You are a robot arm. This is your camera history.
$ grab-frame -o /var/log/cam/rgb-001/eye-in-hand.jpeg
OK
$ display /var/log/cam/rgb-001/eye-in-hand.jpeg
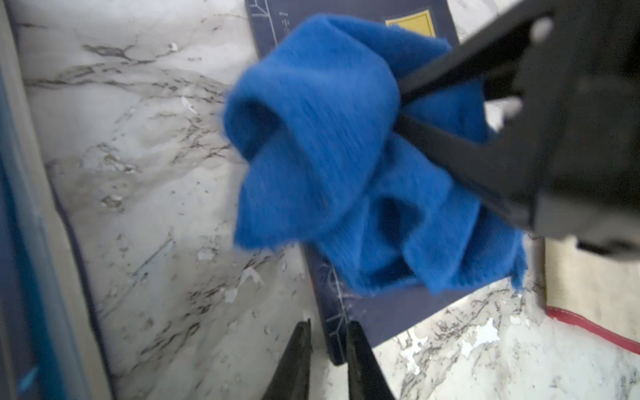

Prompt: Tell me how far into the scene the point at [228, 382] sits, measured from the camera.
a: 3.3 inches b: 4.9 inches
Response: a

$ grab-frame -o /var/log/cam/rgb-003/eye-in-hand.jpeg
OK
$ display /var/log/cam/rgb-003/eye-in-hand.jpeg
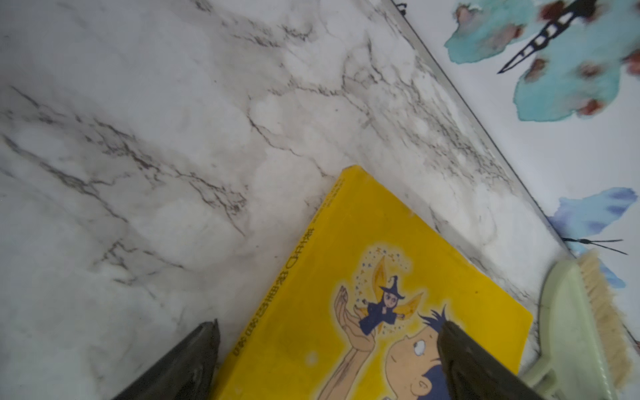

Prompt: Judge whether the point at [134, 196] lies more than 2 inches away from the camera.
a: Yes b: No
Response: a

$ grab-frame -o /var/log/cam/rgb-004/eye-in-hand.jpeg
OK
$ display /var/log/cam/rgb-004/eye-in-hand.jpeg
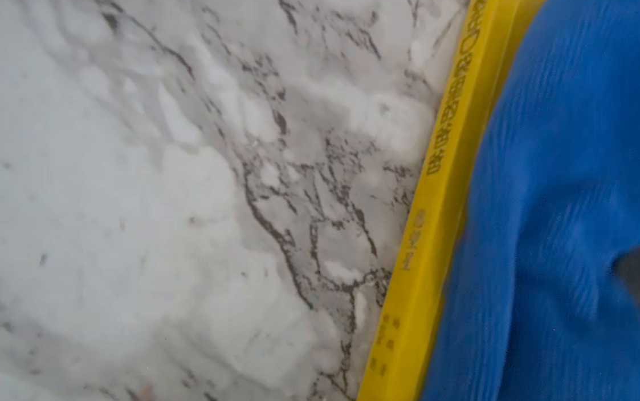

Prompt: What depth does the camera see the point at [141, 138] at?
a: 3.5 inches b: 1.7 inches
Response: a

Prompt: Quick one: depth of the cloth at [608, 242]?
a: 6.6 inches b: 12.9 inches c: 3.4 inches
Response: c

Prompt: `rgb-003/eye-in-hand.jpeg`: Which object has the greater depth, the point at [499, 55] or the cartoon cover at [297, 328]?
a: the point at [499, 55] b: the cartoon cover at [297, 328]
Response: a

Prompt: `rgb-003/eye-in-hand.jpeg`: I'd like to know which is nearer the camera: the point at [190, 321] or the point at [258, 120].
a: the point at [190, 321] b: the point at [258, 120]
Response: a

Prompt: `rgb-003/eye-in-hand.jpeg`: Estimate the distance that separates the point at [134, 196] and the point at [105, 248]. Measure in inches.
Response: 0.8 inches

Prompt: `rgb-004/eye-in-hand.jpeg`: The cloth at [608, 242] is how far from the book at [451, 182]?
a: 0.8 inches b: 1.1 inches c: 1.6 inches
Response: c

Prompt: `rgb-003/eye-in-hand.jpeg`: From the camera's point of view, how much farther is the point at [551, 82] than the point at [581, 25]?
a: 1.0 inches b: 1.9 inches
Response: a

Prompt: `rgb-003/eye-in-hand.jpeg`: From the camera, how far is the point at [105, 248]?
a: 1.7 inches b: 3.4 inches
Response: b

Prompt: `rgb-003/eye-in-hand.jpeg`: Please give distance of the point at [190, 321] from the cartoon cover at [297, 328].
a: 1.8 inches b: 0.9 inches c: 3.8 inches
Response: a

